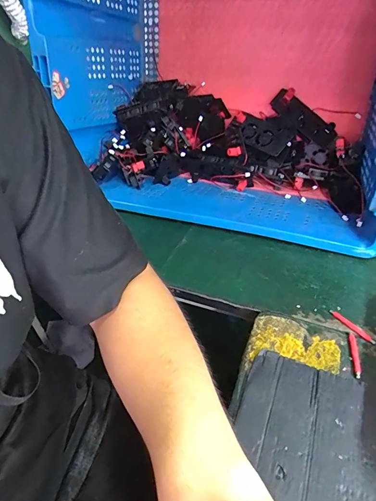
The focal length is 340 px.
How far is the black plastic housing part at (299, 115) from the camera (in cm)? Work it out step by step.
Opposite edges: (274, 96), (333, 144)
True size ≈ 15.5 cm
Size in pixels = √((333 − 274)² + (144 − 96)²) = 76 px
Distance from the camera = focal length × true size / size in pixels = 340 × 15.5 / 76 = 69.3 cm
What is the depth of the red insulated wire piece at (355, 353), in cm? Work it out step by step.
Opposite edges: (351, 332), (359, 378)
True size ≈ 5.0 cm
Size in pixels = √((359 − 351)² + (378 − 332)²) = 47 px
Distance from the camera = focal length × true size / size in pixels = 340 × 5.0 / 47 = 36.2 cm
